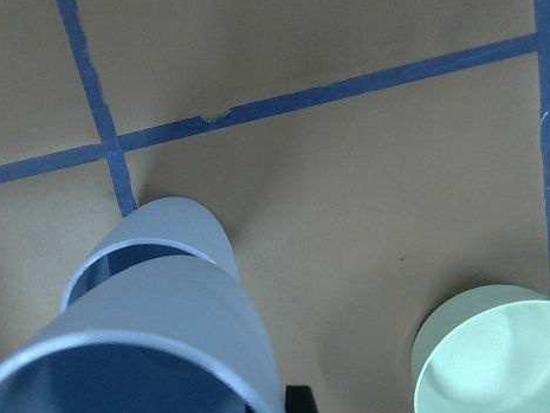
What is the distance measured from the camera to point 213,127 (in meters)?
0.31

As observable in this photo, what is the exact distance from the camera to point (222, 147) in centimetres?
31.2

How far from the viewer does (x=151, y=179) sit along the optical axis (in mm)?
315

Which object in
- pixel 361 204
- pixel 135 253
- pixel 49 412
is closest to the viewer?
pixel 49 412

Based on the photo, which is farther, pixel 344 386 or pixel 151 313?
pixel 344 386

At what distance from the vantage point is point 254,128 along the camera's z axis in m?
0.31

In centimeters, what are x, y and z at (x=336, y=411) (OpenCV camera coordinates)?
(4.1, 13.8, 37.0)

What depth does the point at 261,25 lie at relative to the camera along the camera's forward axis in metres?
0.29

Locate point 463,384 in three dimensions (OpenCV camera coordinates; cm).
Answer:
(12.3, 11.7, 36.7)

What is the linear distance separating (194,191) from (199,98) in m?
0.05

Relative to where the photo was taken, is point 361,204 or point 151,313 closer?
point 151,313

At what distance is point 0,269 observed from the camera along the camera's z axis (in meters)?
0.33

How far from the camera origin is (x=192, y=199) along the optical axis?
320mm

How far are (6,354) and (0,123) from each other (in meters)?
0.15

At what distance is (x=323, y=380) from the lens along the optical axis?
362 mm

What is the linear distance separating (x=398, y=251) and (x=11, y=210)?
0.23 m

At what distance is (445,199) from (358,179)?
0.05m

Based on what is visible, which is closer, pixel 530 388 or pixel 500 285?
pixel 500 285

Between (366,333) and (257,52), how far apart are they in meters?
0.18

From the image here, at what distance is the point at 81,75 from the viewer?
295 millimetres

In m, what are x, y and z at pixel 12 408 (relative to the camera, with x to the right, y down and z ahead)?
(-0.074, 0.057, 0.148)

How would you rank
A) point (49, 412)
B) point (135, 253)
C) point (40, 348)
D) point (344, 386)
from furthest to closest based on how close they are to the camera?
point (344, 386), point (135, 253), point (49, 412), point (40, 348)

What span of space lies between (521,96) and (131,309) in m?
0.26
